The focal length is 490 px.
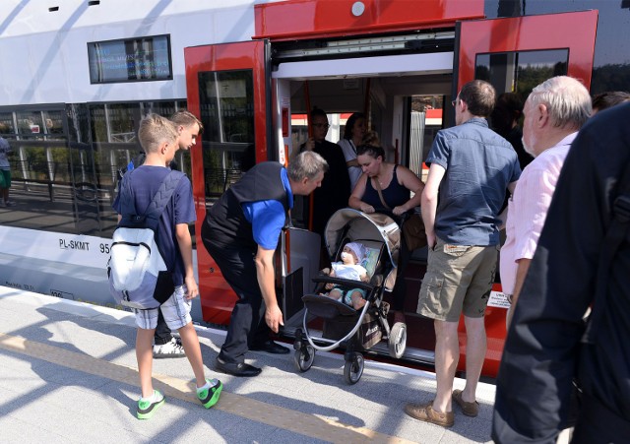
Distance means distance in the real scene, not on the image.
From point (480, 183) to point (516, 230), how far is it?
25.5 inches

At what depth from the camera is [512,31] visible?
9.02 ft

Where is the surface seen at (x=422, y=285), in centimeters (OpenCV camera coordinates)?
(58, 34, 263)

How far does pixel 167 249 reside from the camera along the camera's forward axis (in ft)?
8.75

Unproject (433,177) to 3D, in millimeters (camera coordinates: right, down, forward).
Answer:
(586, -219, 2416)

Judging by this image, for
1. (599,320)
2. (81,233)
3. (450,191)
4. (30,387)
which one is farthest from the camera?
(81,233)

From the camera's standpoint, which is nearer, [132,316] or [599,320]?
[599,320]

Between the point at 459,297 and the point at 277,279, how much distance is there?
1689 millimetres

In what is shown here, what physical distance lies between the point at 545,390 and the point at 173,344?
3.01m

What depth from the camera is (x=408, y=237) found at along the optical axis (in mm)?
3750

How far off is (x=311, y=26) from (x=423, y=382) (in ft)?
7.98

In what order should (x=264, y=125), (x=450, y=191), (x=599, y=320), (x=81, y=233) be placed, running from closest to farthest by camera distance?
(x=599, y=320) < (x=450, y=191) < (x=264, y=125) < (x=81, y=233)

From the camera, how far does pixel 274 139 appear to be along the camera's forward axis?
3.69 metres

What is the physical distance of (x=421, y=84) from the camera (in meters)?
5.54

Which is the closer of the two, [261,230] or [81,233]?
[261,230]

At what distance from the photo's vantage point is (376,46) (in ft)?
10.6

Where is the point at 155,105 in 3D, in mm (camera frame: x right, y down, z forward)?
(-1336, -970, 4086)

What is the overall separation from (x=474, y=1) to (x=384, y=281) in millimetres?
1833

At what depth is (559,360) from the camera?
1.02 metres

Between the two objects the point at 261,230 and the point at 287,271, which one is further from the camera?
the point at 287,271

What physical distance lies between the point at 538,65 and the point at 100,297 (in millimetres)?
4292

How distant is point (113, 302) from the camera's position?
16.0 feet

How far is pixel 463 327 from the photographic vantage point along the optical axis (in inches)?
125
